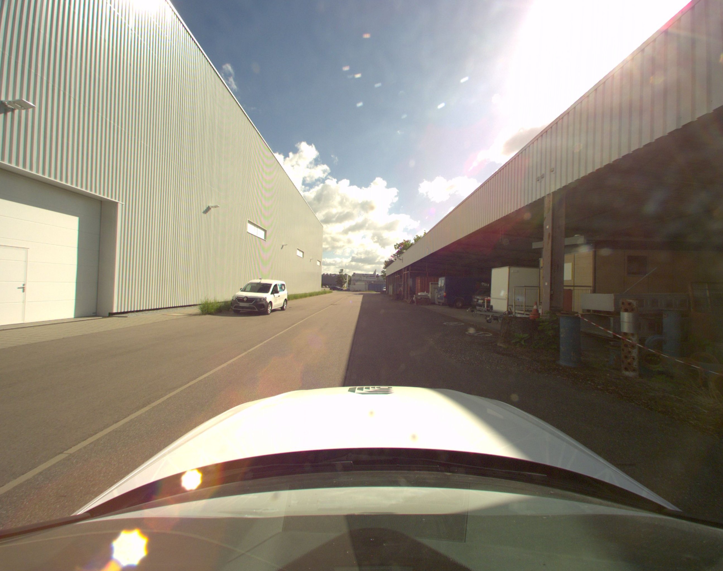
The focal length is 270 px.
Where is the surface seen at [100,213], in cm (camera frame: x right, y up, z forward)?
(-1030, 270, 1046)

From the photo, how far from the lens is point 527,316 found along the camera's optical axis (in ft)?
23.6

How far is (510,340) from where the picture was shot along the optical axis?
662cm

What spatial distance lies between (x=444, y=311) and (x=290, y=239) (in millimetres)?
23788

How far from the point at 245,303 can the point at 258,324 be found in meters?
2.85

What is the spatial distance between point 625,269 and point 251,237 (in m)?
23.0

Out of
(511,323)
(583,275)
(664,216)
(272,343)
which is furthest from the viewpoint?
(664,216)

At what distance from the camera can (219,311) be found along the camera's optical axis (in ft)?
44.0

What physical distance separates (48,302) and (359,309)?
13.6 metres

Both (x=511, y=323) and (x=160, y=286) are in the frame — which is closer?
(x=511, y=323)

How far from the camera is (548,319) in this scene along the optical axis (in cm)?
623

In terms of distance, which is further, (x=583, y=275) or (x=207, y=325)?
(x=207, y=325)

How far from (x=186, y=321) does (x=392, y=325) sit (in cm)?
799

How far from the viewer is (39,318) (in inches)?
339

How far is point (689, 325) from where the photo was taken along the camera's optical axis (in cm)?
495

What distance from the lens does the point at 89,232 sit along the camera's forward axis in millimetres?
10054

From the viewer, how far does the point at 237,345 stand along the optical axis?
23.5 ft

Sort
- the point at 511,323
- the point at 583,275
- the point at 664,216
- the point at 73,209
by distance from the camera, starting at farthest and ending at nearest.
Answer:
the point at 664,216 > the point at 73,209 > the point at 583,275 > the point at 511,323

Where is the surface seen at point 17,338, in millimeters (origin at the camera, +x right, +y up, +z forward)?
(-8548, -1316, 6636)

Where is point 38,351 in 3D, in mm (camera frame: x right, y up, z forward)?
(-6831, -1400, 5639)

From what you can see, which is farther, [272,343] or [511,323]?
[272,343]

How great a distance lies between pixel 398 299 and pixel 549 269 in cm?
2532

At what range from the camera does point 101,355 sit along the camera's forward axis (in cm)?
564
